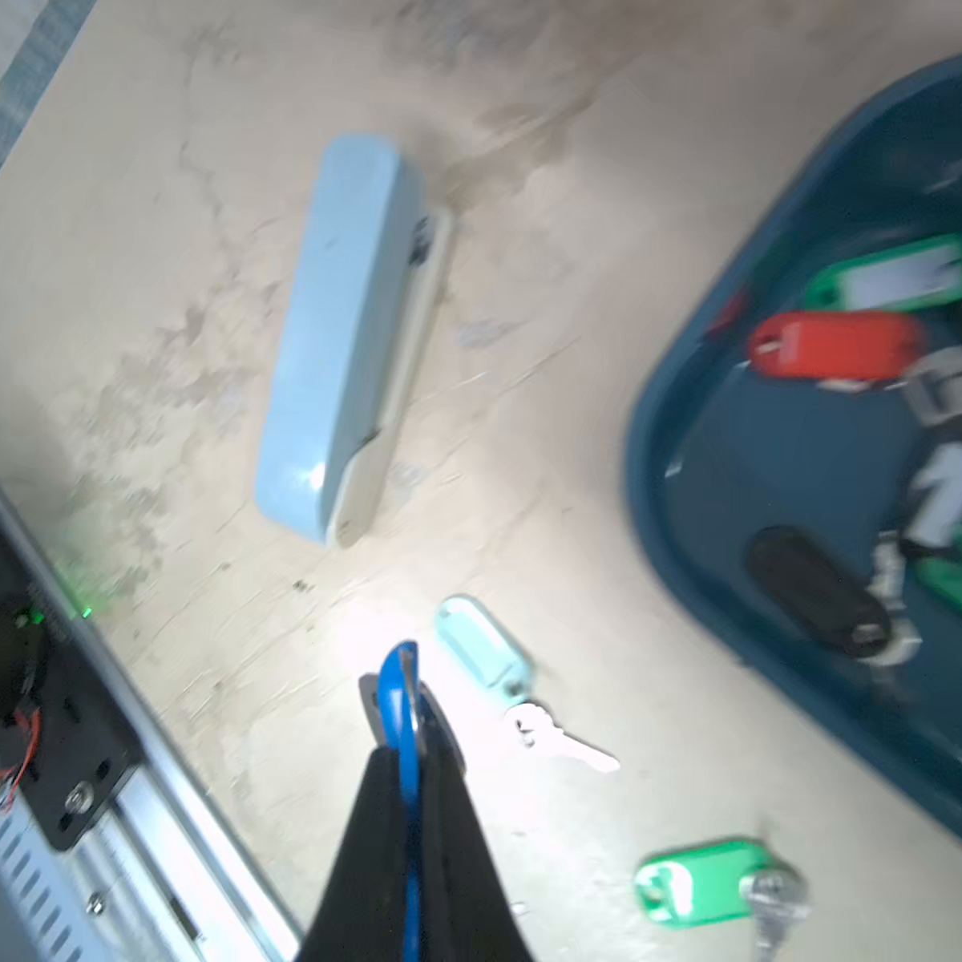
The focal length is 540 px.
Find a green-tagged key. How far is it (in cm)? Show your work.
Pixel: (920, 275)
Edges: (891, 249), (906, 310)
Span in pixels = sqrt((906 - 891)**2 + (310 - 249)**2) = 63 px
Real span ~ 2.1 cm
Depth = focal length * real span / span in pixels = 540 * 2.1 / 63 = 18.0 cm
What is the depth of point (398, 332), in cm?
24.4
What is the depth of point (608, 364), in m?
0.227
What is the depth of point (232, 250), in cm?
30.3
